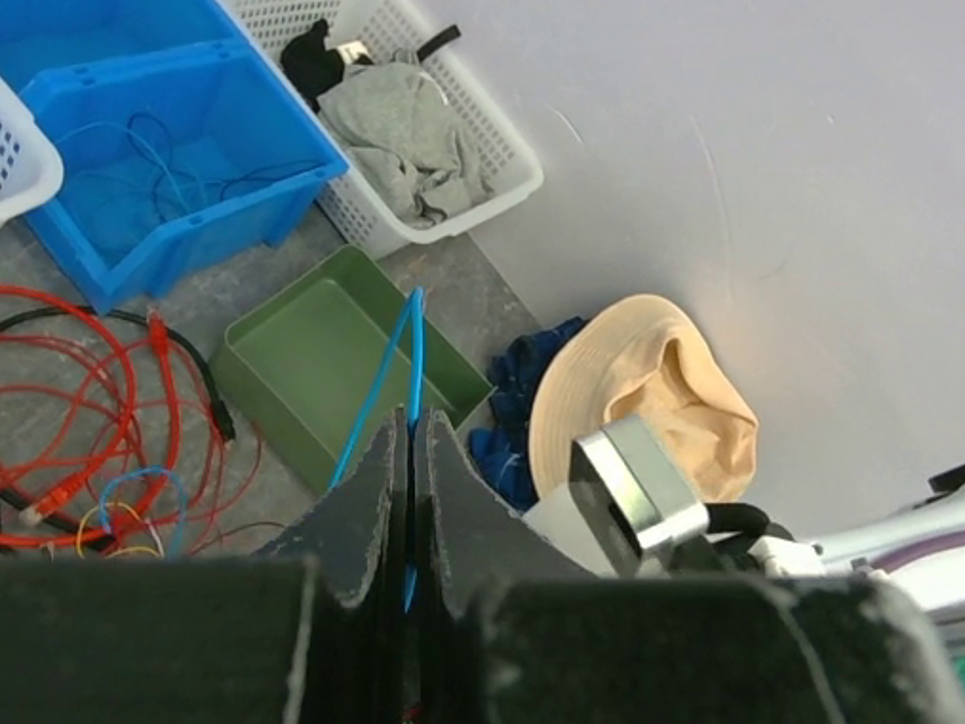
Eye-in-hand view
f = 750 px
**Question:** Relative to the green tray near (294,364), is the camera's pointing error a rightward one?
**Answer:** yes

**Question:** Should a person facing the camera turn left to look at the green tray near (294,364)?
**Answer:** no

